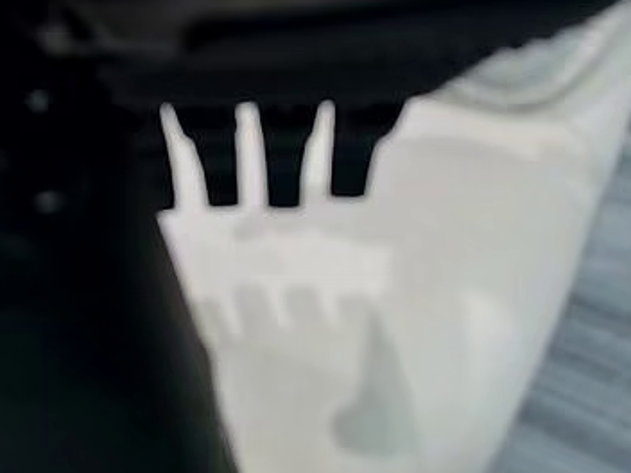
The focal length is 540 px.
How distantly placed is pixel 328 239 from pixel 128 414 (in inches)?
8.45

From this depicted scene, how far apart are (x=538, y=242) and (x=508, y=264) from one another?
35mm

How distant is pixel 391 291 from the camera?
0.265m

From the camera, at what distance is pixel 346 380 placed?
25.6 cm

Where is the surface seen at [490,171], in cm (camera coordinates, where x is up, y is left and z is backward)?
(3.4, -9.0, -28.6)

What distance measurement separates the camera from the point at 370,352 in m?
0.259

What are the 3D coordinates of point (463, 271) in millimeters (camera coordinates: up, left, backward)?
(-17, -72, -275)

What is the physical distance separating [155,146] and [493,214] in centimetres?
21.4

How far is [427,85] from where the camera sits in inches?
2.87

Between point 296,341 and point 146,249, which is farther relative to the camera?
point 296,341

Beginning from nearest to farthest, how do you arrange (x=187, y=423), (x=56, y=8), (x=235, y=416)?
1. (x=56, y=8)
2. (x=187, y=423)
3. (x=235, y=416)

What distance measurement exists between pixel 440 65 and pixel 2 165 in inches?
2.03

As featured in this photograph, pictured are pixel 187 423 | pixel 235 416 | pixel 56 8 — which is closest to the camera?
pixel 56 8

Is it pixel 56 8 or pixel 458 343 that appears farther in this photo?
pixel 458 343

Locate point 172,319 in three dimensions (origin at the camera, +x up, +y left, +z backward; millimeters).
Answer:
(-11, 18, -69)

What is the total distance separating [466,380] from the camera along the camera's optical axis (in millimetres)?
282

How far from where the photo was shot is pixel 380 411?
25.8 cm

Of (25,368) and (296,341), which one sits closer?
(25,368)

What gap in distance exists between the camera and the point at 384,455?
0.261 metres

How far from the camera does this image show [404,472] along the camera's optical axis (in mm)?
269

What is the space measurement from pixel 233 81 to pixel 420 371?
0.735 ft

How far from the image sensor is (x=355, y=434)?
0.836 feet
